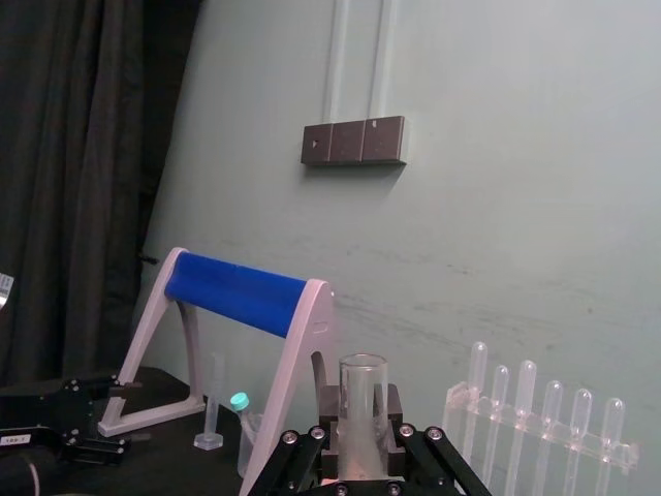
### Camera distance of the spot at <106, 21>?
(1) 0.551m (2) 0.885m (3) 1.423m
(2)

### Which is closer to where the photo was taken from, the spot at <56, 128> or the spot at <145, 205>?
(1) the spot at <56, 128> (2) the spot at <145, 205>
(1)

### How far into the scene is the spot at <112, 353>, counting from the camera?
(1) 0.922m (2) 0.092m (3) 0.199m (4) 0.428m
(1)

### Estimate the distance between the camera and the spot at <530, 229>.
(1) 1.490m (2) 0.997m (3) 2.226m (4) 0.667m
(4)

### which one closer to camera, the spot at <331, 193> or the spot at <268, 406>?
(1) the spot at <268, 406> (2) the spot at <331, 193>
(1)

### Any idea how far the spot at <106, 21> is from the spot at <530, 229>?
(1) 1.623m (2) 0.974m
(2)

